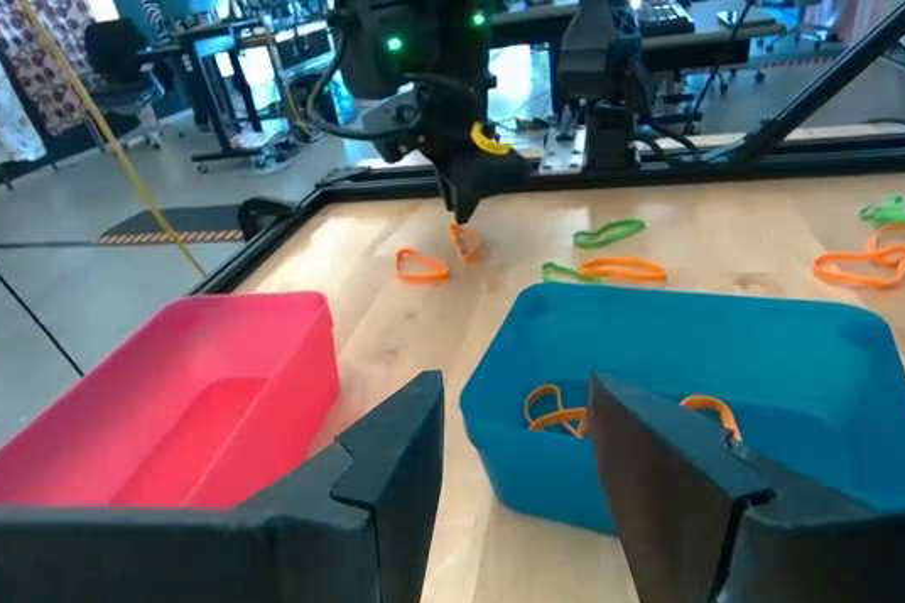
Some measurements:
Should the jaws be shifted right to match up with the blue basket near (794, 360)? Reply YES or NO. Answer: YES.
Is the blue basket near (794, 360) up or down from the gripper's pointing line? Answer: Down.
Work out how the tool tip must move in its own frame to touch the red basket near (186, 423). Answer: 8.0 inches left, 5.7 inches down and 8.9 inches forward.
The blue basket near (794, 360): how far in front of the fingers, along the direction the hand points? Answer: 6.7 inches.
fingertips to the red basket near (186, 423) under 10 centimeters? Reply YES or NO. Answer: NO.
